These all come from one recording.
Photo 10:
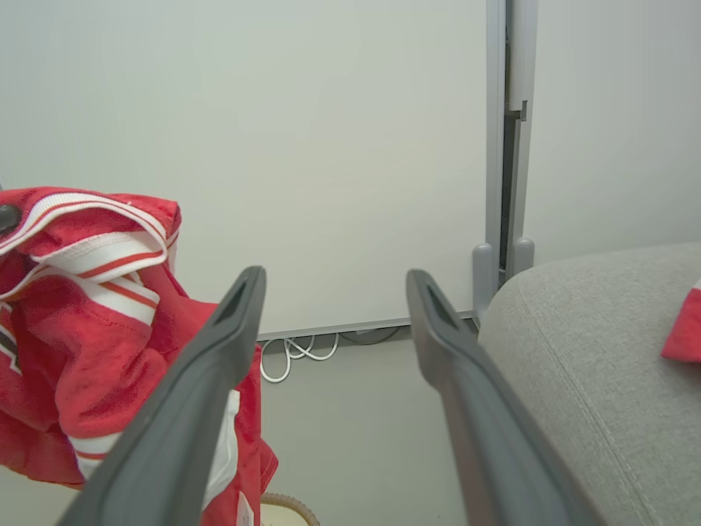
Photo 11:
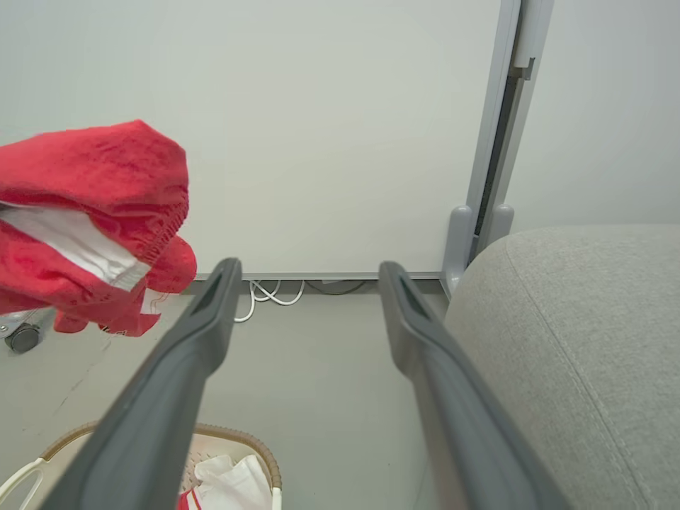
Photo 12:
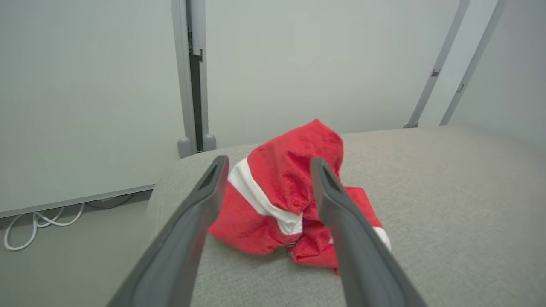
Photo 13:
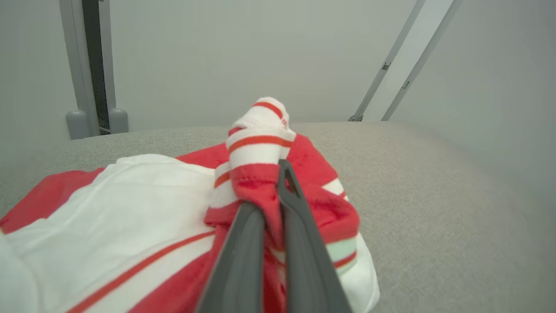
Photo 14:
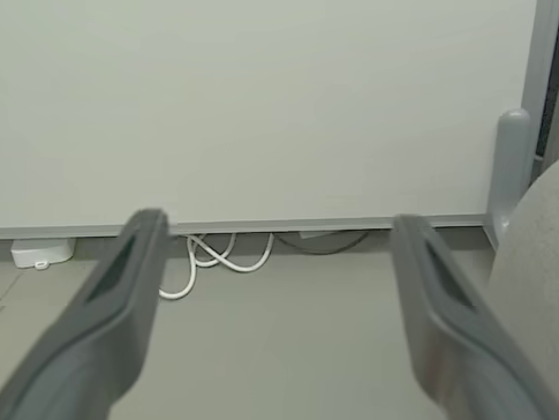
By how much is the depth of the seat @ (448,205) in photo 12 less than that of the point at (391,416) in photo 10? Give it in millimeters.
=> 389
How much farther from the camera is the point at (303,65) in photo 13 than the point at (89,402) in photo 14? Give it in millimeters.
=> 681
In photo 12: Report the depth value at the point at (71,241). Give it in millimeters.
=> 572
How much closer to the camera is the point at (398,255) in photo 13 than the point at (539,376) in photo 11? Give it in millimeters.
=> 56
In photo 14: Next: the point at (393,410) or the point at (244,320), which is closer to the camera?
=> point at (393,410)
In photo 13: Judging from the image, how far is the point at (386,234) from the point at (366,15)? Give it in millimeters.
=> 821
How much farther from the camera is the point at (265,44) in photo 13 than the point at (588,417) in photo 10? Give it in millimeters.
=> 359
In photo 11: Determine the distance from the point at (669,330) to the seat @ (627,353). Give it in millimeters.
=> 40
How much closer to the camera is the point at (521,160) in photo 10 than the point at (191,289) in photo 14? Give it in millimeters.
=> 191
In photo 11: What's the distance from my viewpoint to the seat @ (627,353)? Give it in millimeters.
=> 253
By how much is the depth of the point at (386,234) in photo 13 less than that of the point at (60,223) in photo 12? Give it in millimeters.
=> 364
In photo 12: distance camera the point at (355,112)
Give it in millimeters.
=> 930
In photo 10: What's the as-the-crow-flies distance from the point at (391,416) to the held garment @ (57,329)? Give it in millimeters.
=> 637
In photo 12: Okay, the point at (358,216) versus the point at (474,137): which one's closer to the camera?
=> point at (358,216)
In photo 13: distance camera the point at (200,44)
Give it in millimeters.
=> 527
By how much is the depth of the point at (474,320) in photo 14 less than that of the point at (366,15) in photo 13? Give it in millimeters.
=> 684
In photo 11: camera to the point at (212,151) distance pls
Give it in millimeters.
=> 642
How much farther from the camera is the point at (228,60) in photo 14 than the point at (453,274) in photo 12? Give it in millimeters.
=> 499
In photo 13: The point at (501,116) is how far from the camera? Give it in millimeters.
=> 625
